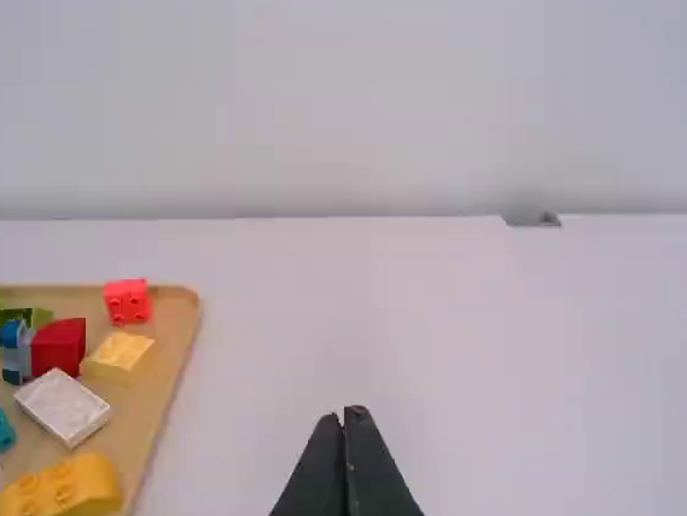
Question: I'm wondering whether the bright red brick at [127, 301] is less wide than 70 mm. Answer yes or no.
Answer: Yes

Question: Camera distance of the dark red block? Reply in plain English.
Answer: 328 mm.

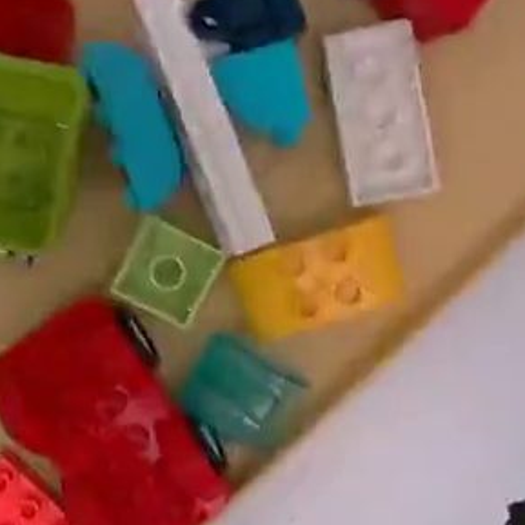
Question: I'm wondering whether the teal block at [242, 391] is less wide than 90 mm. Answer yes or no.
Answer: Yes

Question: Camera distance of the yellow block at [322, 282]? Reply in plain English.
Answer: 260 mm.

